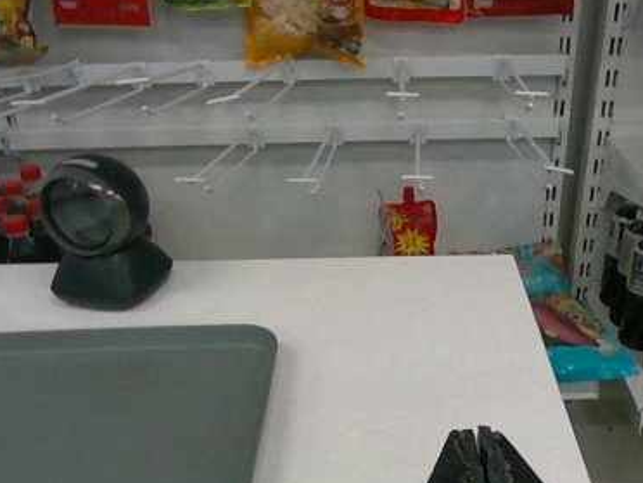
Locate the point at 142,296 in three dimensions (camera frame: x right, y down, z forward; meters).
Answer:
(-0.166, 0.054, 0.681)

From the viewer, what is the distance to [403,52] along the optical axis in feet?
3.518

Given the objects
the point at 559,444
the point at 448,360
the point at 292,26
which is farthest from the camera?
the point at 292,26

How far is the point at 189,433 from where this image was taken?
1.634 feet

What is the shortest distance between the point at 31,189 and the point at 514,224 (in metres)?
0.770

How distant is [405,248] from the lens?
1.149m

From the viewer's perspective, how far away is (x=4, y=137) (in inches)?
46.36

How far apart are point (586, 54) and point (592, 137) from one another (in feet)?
0.426

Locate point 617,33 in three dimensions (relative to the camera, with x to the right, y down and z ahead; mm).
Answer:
(452, -317, 1037)

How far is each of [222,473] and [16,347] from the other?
0.254m

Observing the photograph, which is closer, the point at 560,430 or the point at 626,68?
the point at 560,430

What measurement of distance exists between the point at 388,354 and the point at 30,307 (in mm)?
350

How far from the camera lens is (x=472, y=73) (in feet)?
3.517

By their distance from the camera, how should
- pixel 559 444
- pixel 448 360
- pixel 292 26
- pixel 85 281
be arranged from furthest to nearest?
pixel 292 26
pixel 85 281
pixel 448 360
pixel 559 444

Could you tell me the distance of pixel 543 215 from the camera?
1.175 metres

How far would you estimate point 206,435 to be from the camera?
1.622ft

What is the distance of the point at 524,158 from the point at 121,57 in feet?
2.122

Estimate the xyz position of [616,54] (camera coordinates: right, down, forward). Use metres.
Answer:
(0.456, -0.289, 1.050)

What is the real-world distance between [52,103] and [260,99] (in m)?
0.321

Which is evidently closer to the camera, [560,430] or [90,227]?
[560,430]

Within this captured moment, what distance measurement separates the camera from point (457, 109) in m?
1.103

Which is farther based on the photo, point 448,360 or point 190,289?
point 190,289

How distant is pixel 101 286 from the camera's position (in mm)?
672
